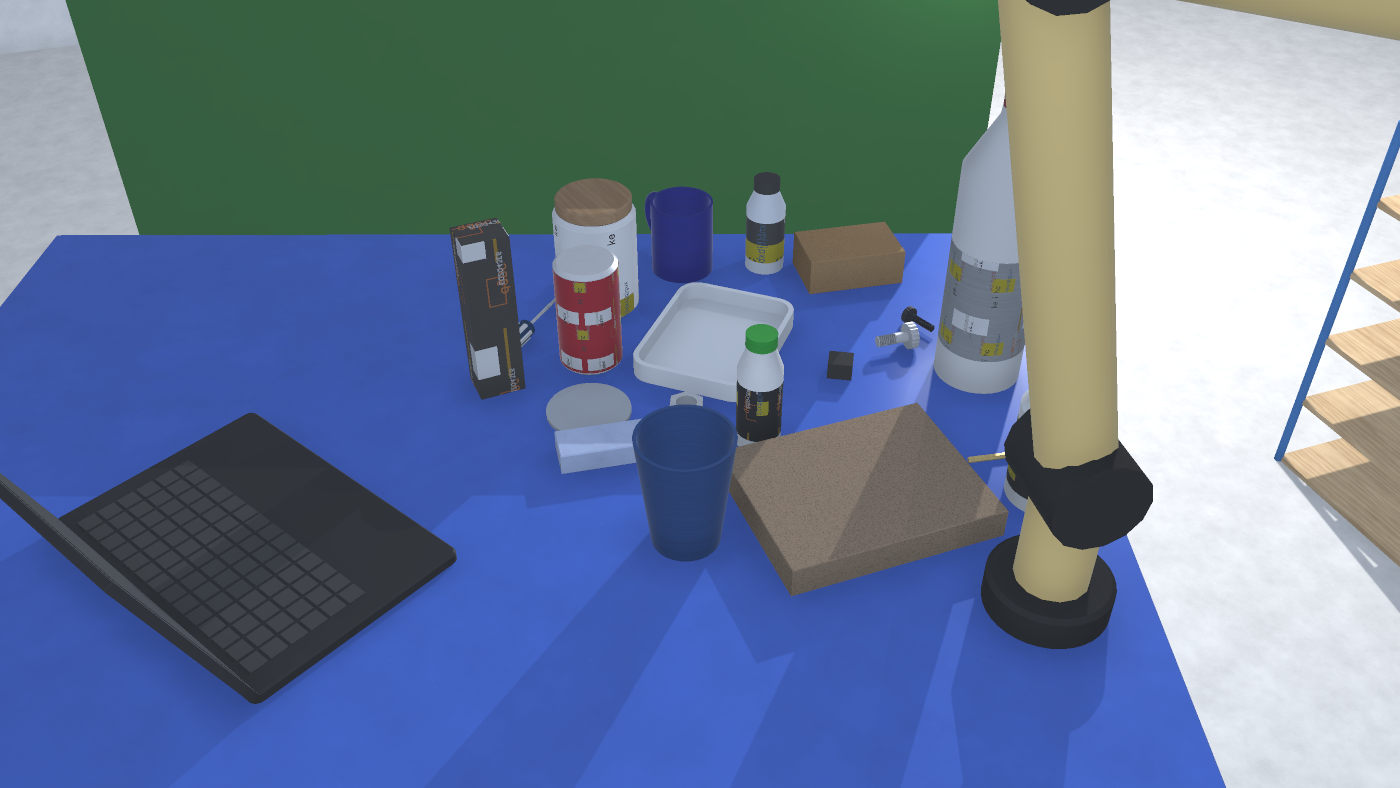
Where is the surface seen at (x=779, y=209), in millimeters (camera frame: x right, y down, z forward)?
(90, -209, 1407)

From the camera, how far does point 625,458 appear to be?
117.8cm

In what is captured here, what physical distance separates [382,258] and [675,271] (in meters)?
0.354

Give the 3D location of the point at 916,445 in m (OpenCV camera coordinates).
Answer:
(0.201, 0.048, 1.158)

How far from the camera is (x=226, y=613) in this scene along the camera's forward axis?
1.016 m

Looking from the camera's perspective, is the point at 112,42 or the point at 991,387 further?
the point at 112,42

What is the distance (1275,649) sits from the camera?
2043 mm

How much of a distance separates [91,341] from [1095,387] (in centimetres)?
105.0

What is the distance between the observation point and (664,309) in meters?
1.355

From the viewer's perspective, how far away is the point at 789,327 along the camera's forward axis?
135.0 centimetres

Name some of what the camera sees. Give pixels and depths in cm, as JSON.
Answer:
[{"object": "box", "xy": [488, 306], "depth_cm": 120.1}, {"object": "bottle", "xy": [765, 225], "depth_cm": 141.1}]

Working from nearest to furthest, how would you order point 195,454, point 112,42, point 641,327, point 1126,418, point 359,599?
1. point 359,599
2. point 195,454
3. point 641,327
4. point 112,42
5. point 1126,418

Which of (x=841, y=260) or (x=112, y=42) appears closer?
(x=841, y=260)

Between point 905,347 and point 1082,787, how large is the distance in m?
0.551

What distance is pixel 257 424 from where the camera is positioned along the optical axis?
3.976ft

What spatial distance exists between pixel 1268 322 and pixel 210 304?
2301 millimetres

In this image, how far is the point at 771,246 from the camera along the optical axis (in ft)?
4.688

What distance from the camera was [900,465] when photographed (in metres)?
1.135
